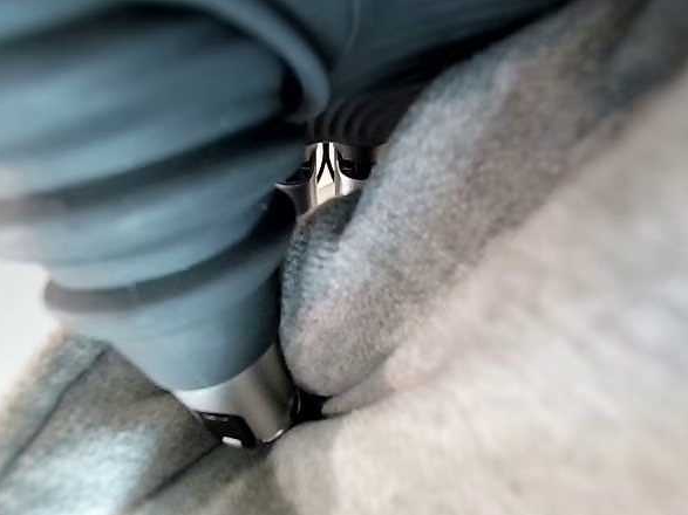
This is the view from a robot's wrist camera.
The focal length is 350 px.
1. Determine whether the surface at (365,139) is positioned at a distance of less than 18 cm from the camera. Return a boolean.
True
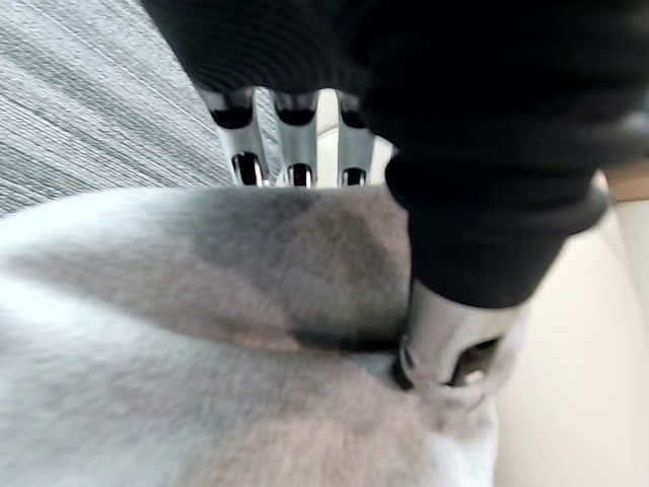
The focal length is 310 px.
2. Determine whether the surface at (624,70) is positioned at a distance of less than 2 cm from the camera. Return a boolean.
False
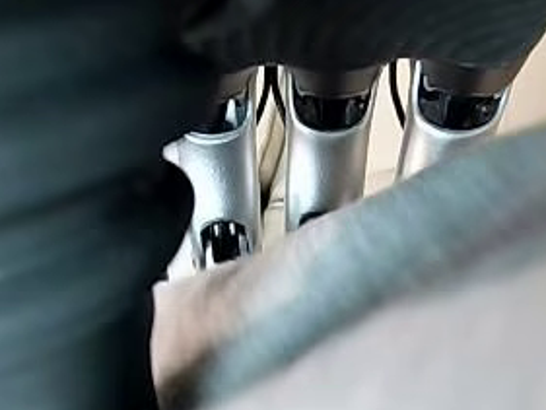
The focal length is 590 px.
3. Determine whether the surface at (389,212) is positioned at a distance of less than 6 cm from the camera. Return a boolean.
False
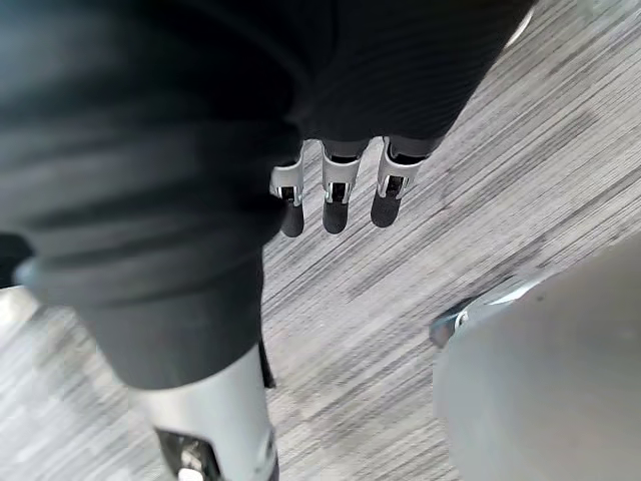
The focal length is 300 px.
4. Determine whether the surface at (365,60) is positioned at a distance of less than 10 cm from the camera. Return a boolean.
True
